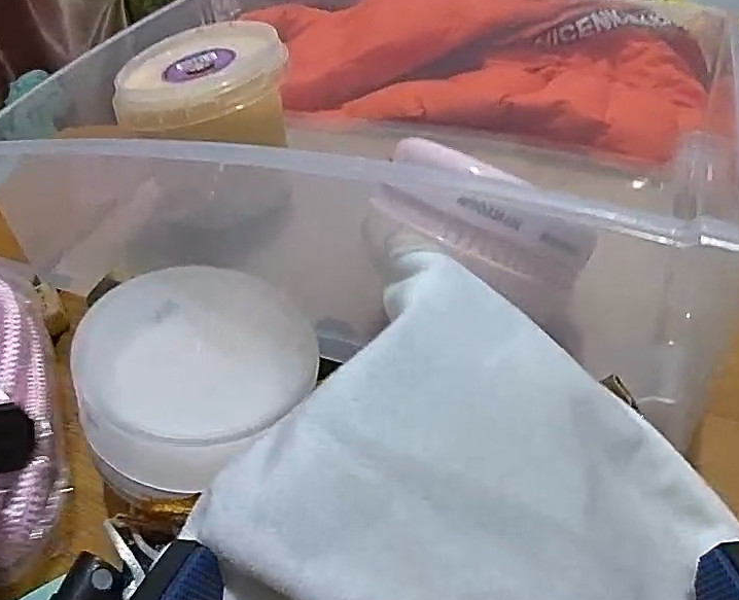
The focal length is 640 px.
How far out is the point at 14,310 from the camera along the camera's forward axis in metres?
0.188

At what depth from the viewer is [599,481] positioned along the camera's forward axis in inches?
4.18

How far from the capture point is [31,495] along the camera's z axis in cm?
15.0

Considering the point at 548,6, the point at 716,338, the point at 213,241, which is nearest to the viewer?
the point at 716,338

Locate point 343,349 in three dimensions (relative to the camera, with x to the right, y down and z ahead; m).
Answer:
(-0.008, 0.015, 0.189)

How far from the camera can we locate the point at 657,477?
0.365 feet

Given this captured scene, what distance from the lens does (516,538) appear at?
0.314ft

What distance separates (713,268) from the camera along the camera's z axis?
0.107m

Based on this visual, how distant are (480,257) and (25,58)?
6.627ft

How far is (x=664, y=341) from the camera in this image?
0.127 metres

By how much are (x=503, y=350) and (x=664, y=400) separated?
5.6 cm

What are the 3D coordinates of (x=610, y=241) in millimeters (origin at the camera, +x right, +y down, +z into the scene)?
(46, -12, 115)

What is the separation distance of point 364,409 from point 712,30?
207mm

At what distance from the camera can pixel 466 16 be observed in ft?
0.816

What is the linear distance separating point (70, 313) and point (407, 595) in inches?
7.71

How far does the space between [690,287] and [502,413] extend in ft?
0.150

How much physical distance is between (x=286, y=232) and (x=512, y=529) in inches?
3.71

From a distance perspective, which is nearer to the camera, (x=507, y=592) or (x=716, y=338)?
(x=507, y=592)

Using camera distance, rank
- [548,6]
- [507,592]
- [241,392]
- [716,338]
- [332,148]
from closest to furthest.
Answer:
[507,592], [716,338], [241,392], [548,6], [332,148]

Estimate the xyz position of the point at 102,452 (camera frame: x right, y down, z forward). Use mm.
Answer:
(-66, 35, 142)

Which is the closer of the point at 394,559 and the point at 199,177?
the point at 394,559

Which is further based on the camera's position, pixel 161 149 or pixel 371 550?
pixel 161 149

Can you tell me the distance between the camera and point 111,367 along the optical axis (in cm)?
15.0
